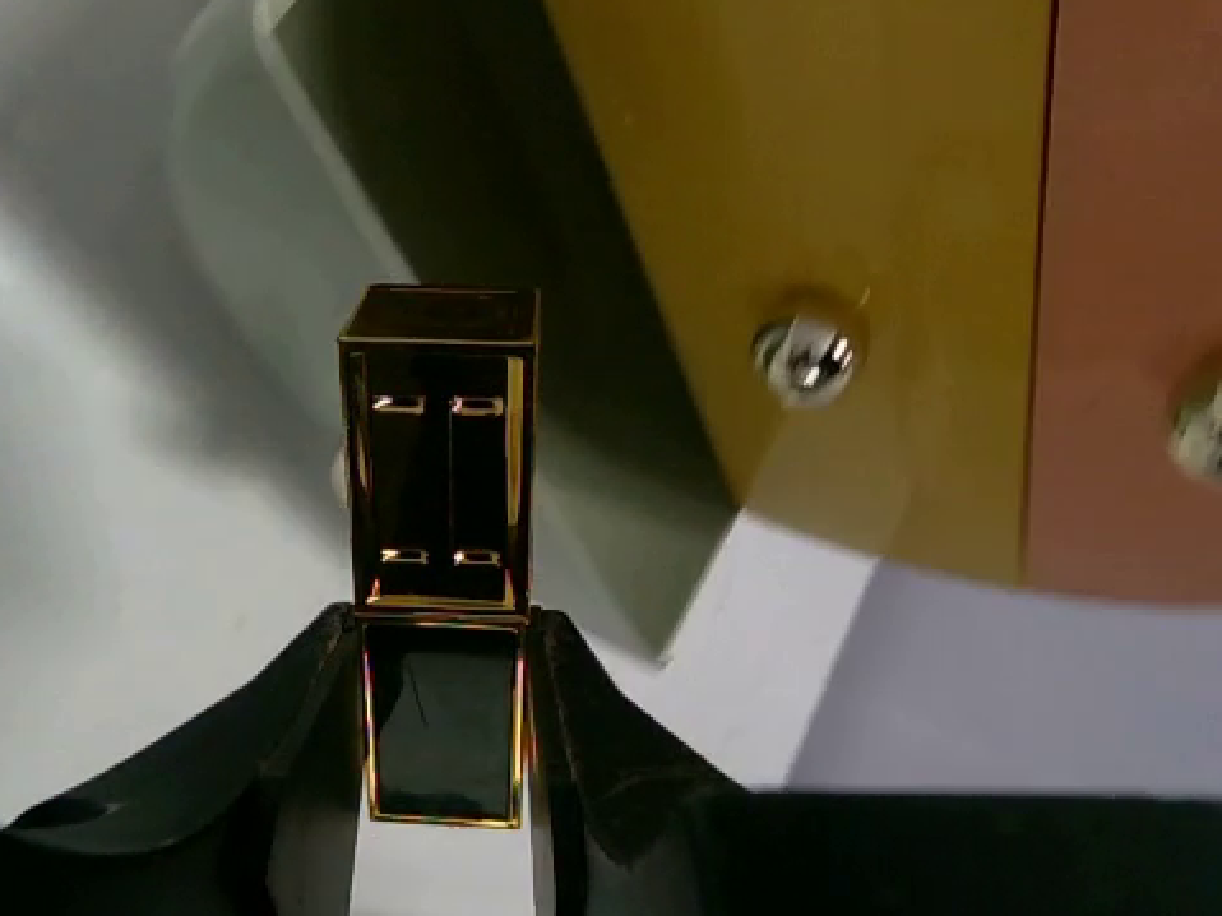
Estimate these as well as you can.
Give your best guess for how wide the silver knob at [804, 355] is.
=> 1.9 cm
